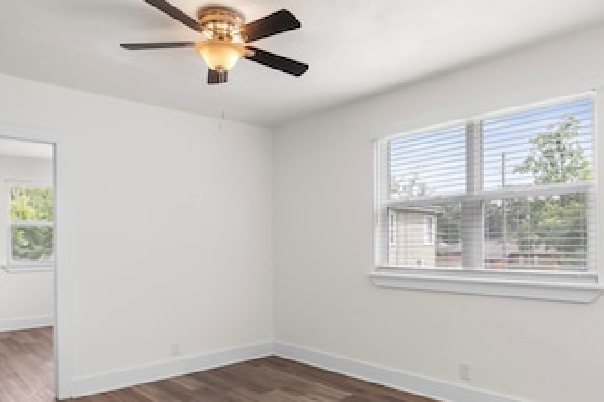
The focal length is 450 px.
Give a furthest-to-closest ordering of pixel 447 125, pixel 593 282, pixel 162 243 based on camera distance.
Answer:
pixel 162 243 → pixel 447 125 → pixel 593 282

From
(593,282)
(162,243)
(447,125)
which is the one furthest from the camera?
(162,243)

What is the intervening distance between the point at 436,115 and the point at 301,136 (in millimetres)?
1644

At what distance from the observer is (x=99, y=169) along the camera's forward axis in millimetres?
4014

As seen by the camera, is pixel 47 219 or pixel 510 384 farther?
pixel 47 219

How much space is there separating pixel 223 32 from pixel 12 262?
611cm

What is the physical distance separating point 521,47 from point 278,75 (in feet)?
5.57

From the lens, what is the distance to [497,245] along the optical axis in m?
3.26

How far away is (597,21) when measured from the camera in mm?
2780

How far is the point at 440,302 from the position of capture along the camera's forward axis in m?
3.49

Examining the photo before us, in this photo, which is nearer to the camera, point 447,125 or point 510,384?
point 510,384

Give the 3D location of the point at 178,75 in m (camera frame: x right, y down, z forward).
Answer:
(-0.93, -0.92, 3.58)

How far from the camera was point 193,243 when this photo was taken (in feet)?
14.8

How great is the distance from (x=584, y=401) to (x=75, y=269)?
153 inches

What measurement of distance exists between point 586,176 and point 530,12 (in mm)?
1064

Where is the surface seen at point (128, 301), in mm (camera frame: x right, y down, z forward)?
(-1559, 933, 4043)

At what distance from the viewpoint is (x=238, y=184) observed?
4930 millimetres

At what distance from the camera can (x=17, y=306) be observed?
680cm

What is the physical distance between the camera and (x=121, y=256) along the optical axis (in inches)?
160

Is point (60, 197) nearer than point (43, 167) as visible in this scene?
Yes

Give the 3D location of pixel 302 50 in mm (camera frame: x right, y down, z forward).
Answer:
(12, -969, 3150)

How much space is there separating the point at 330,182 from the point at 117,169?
1965 millimetres

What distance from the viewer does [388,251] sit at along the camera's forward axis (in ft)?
13.3
